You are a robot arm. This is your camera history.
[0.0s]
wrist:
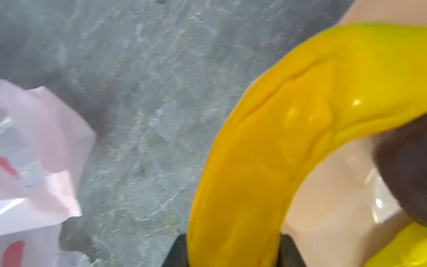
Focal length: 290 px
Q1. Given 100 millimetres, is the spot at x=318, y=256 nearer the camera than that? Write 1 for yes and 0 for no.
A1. 0

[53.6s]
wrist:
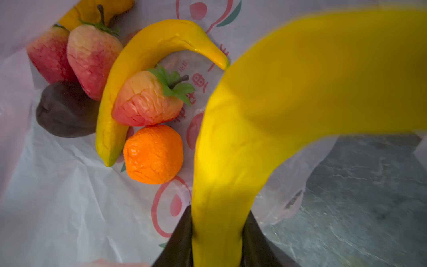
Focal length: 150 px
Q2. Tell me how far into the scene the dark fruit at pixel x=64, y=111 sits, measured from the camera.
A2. 155 millimetres

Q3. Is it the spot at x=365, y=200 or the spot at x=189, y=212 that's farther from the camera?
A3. The spot at x=365, y=200

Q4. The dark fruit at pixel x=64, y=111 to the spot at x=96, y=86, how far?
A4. 40 millimetres

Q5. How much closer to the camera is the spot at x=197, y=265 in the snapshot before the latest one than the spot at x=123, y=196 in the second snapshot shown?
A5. 113 millimetres

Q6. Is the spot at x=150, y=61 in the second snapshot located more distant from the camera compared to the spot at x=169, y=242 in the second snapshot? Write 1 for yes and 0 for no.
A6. 1

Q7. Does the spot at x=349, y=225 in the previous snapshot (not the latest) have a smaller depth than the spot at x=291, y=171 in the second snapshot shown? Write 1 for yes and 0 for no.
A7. 0

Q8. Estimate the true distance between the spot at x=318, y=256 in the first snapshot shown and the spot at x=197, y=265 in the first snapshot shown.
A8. 154 millimetres

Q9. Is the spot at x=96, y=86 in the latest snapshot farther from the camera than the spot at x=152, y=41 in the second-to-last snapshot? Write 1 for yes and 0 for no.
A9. 0

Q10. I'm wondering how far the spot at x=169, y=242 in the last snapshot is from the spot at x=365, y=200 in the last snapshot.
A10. 169 millimetres

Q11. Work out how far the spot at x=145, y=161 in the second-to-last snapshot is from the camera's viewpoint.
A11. 268 millimetres

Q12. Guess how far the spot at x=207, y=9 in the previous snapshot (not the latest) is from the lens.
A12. 228 millimetres

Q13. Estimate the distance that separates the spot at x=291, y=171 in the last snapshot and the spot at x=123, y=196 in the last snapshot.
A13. 202 millimetres

